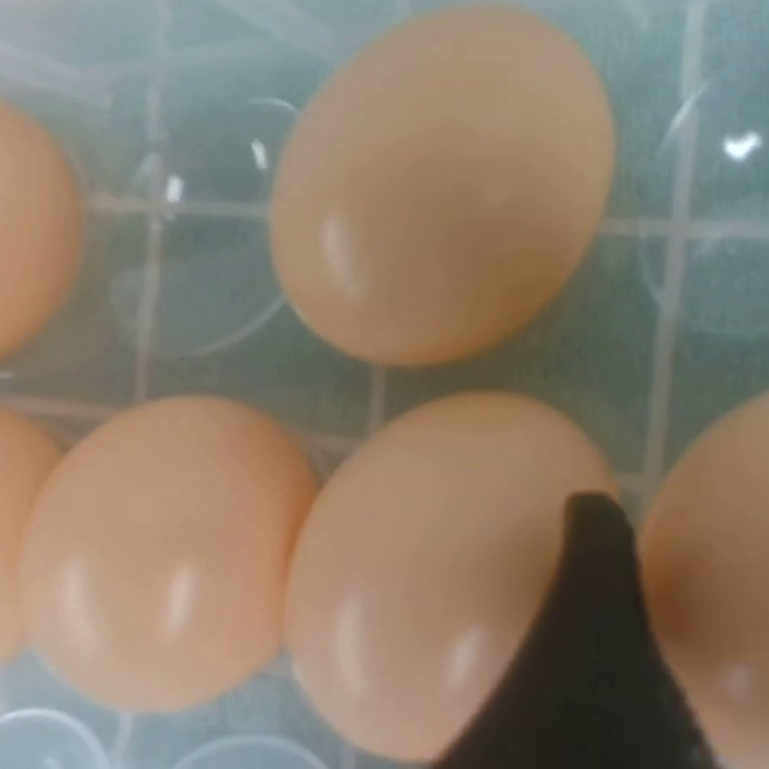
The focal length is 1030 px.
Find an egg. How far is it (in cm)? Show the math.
Location: (444, 176)
Edge pixels: (307, 322), (579, 50)
Apparent size = sqrt((579 - 307)**2 + (322 - 50)**2) = 385 px
Real size ~ 5.2 cm
Depth = focal length * real size / apparent size = 1030 * 5.2 / 385 = 13.9 cm
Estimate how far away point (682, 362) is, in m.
0.159
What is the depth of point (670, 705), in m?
0.071
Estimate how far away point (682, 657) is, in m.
0.113
